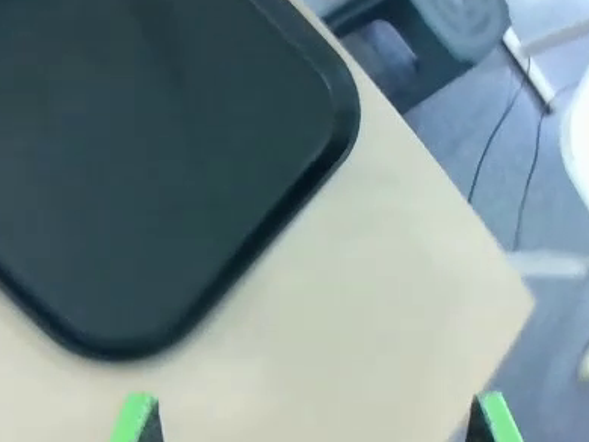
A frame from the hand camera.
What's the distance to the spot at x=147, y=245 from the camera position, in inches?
Depth: 12.6 inches.

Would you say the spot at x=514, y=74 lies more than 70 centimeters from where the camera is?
Yep.

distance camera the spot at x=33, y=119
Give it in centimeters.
Looks like 29.6 centimeters.

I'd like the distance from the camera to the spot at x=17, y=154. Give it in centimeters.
Around 29.1 centimeters.

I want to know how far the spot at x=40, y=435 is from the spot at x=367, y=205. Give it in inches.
It's about 10.6 inches.

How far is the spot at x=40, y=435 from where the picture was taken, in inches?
11.2 inches, roughly.

